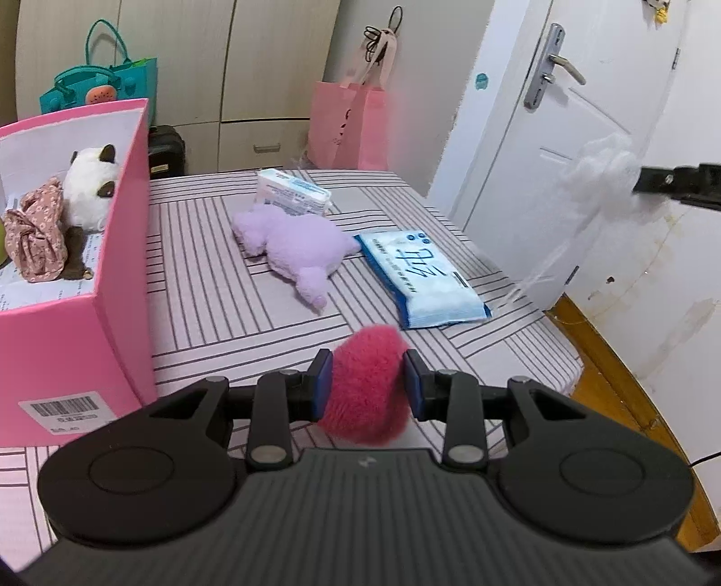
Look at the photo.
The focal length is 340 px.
Any idea how far the red pompom at (366, 382) is from the spot at (601, 118)?
Answer:
40.0 inches
Would the spot at (129, 271) be more than 3 inches from the camera in this shot?
Answer:
Yep
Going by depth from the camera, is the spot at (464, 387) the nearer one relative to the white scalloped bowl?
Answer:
Can't see any white scalloped bowl
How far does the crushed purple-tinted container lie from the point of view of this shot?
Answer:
Not in the image
How far is the spot at (278, 432) from the pink box at (121, 279)?
Answer:
4.3 inches
